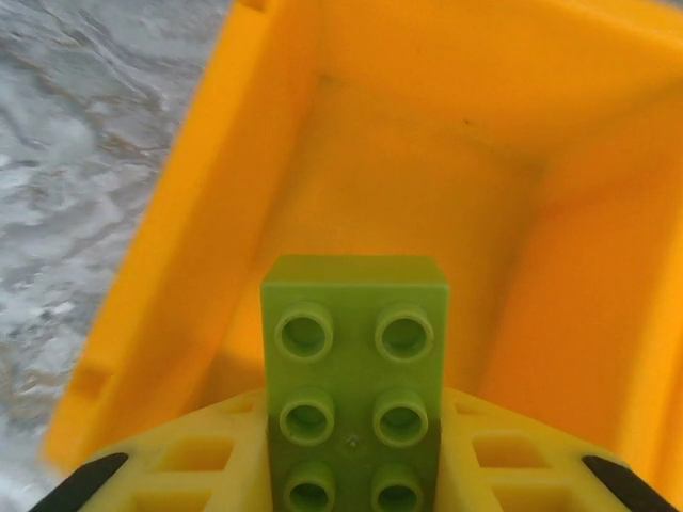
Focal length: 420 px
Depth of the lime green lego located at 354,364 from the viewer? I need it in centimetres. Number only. 7
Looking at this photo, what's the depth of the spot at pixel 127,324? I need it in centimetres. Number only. 8
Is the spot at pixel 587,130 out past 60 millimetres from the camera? Yes.
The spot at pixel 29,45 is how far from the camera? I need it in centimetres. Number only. 17
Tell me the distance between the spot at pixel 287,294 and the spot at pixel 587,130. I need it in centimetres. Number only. 12
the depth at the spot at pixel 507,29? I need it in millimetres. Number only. 109
